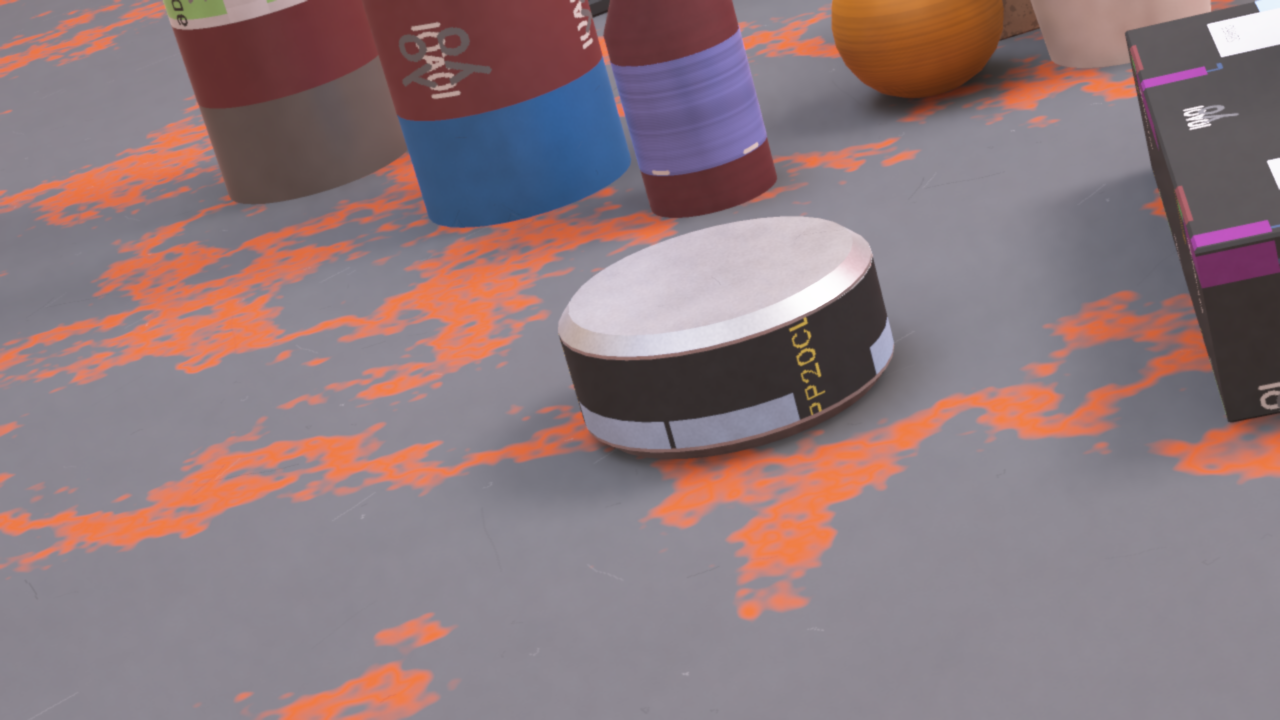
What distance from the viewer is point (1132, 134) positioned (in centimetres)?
79.1

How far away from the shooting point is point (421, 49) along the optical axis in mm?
862

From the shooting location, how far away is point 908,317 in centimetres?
69.7

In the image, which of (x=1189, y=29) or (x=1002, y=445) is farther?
(x=1189, y=29)

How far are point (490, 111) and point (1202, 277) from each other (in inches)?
13.81

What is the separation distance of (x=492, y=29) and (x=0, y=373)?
0.678 ft

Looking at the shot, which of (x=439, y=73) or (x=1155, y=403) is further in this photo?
(x=439, y=73)

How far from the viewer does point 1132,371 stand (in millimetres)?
624

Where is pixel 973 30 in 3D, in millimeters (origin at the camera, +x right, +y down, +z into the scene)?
(113, -112, 860)

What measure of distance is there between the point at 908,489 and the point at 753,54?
1.431ft

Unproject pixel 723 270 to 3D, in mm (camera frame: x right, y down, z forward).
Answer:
(22, -23, 665)

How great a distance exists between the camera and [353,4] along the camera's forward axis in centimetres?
97.9

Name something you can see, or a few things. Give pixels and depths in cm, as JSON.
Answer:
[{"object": "can", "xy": [727, 337], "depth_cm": 62.8}]

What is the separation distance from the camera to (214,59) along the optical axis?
0.968 meters

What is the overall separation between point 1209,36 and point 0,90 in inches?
31.75

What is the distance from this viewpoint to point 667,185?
830mm

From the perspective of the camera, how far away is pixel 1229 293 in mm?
570
